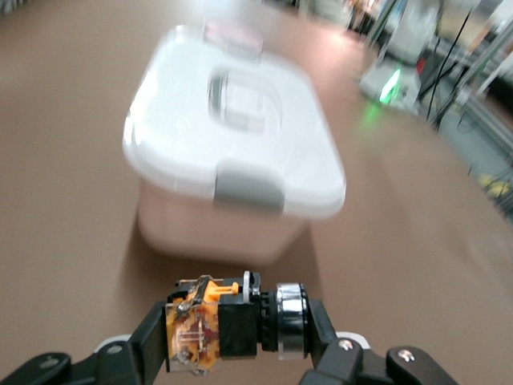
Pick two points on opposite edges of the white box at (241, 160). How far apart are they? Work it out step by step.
Physical size: about 23.4 cm
Edges: (125, 122), (344, 195)
Size in the image = sqrt((344 - 125)^2 + (195 - 122)^2) = 231 px
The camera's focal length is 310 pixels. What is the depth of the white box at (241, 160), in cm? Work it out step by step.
Depth = focal length * physical size / size in the image = 310 * 23.4 / 231 = 31.4 cm
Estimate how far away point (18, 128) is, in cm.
43.7
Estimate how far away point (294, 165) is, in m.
0.335
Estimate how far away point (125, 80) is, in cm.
61.1
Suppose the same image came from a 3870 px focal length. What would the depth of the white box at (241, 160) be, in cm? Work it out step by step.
Depth = focal length * physical size / size in the image = 3870 * 23.4 / 231 = 392.0 cm
